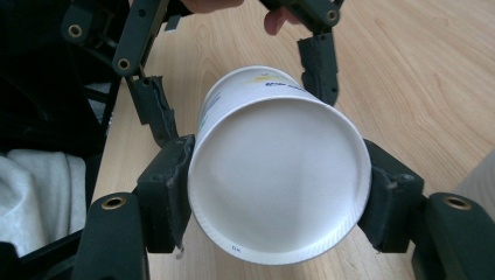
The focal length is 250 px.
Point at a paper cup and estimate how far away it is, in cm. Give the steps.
Position in the image: (280, 167)
Edges: (195, 152), (369, 185)
Size in the image = sqrt((369 - 195)**2 + (185 - 152)**2) = 177 px
True size ~ 5.3 cm
Distance from the camera = focal length * true size / size in the image = 250 * 5.3 / 177 = 7.5 cm
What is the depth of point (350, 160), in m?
0.075
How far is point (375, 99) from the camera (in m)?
0.243
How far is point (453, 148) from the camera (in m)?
0.198
